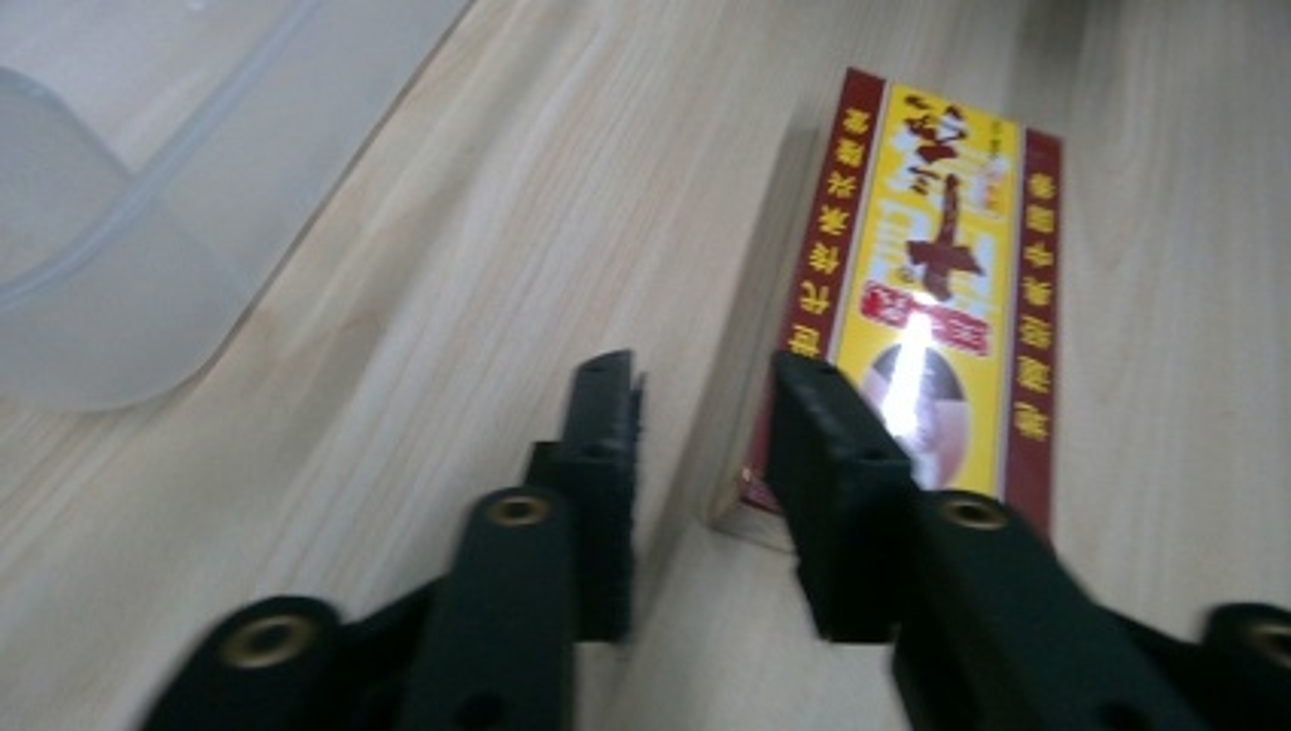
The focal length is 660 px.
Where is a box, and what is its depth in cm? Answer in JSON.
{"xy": [927, 278], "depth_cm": 14.2}
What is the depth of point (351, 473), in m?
0.13
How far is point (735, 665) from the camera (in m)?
0.13
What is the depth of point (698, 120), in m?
0.19
